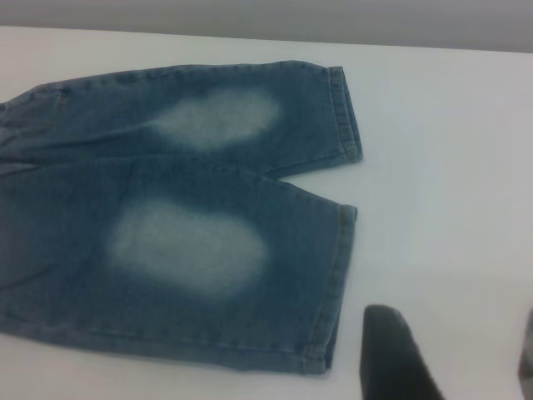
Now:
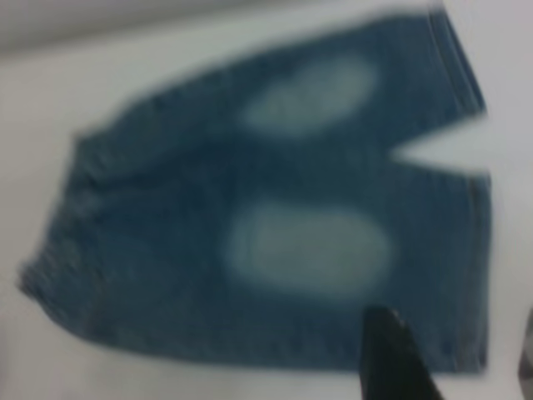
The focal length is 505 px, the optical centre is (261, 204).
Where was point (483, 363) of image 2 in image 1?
[328, 365]
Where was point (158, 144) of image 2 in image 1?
[59, 129]
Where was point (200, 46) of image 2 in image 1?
[122, 51]
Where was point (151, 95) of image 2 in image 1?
[61, 83]
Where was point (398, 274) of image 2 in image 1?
[268, 279]
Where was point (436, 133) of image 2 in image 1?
[321, 168]
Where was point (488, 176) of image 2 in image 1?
[356, 209]
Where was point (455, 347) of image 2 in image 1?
[306, 347]
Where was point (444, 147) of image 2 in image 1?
[326, 181]
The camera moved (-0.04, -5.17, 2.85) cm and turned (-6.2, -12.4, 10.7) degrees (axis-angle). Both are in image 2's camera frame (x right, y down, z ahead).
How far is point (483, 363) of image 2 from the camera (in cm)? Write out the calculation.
Same point in image 1: (328, 365)
Lens distortion: small
Corrected for the turn = (328, 365) rotated by (6.2, 12.4, -10.7) degrees = (466, 288)
Shift in y = 288 − 363 = -75 px
Pixels from centre = 288 − 204 = 84 px
Depth = (focal length × move down − pixels from centre × move ahead) / shift = (505 × (-5.17) − 84 × 2.85) / (-75) = (-2610.85 − 239.4) / (-75) = -2850.25 / (-75) = 38.0 cm
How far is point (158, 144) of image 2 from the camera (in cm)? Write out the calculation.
Same point in image 1: (59, 129)
Lens distortion: small
Corrected for the turn = (59, 129) rotated by (6.2, 12.4, -10.7) degrees = (160, 106)
Shift in y = 106 − 144 = -38 px
Pixels from centre = 106 − 204 = -98 px
Depth = (focal length × move down − pixels from centre × move ahead) / shift = (505 × (-5.17) − (-98) × 2.85) / (-38) = (-2610.85 − (-279.3)) / (-38) = -2331.55 / (-38) = 61.4 cm
